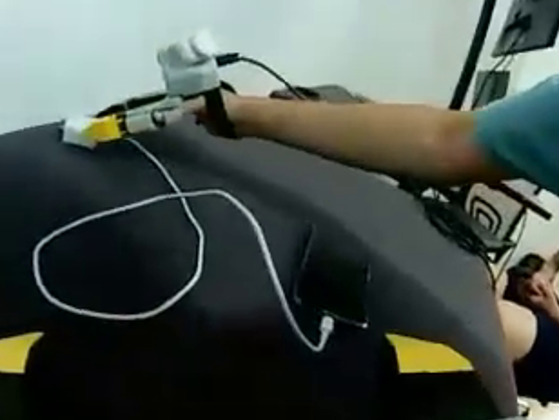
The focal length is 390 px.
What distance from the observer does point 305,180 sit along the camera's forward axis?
63.0 cm

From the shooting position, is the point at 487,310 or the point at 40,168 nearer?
the point at 40,168

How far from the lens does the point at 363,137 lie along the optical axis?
41.0 cm

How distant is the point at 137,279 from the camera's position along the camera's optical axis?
0.29 metres

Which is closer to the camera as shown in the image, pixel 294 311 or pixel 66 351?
pixel 66 351

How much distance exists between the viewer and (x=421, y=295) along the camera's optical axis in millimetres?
435

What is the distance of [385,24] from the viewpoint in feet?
6.99

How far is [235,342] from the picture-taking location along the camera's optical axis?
276 mm

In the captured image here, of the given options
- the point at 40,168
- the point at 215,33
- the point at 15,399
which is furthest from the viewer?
the point at 215,33

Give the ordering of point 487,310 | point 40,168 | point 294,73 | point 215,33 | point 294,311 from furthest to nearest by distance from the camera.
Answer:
1. point 294,73
2. point 215,33
3. point 487,310
4. point 40,168
5. point 294,311

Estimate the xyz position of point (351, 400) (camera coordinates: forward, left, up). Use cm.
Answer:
(26.3, -5.9, -14.3)

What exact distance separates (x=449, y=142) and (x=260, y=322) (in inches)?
10.32

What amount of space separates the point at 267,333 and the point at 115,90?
0.50 metres

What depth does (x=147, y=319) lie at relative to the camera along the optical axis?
0.859 ft

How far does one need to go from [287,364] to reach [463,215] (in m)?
0.58

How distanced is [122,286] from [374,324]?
0.772 feet

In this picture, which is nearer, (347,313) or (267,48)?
(347,313)

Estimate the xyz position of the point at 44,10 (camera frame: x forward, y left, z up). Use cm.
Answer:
(37.0, 29.0, 25.2)

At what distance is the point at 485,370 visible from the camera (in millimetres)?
342

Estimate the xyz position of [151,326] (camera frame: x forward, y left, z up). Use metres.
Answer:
(0.258, 0.089, -0.086)

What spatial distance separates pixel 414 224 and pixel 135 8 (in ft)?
1.93

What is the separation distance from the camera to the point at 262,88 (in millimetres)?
1231

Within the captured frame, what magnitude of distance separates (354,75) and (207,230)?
2.19m
